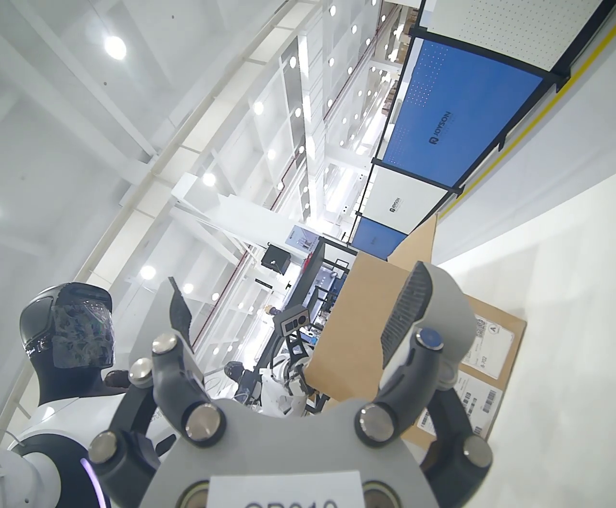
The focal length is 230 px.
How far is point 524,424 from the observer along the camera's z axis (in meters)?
0.27

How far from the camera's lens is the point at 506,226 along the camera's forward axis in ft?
4.61

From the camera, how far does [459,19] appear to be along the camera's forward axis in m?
1.42

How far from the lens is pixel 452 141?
2.17 meters

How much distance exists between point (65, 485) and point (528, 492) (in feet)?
2.00

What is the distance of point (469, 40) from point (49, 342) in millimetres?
2674

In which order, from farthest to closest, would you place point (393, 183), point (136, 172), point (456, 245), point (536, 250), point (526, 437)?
point (136, 172), point (393, 183), point (456, 245), point (536, 250), point (526, 437)

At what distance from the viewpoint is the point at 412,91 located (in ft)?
6.57

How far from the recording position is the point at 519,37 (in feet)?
4.33

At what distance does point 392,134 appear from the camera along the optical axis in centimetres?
248.1

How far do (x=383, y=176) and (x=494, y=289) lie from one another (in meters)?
2.89

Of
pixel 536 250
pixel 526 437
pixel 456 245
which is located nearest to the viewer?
pixel 526 437

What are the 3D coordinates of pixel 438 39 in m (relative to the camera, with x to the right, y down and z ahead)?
(1.058, -1.640, 1.590)

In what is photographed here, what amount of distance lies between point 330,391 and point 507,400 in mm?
258

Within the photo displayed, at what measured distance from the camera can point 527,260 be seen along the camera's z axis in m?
0.39

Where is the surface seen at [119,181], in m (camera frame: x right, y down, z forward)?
(-3.045, -1.252, 3.846)

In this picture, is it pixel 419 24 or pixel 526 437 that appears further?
pixel 419 24

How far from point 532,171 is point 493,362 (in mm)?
1724

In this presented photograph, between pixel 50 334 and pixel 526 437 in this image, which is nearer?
pixel 526 437

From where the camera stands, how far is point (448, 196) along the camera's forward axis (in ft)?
8.88

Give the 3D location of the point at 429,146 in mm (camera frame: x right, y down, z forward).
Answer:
(1370, -1133, 2352)

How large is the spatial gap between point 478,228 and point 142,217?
454.5 cm

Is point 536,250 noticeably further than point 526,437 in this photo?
Yes
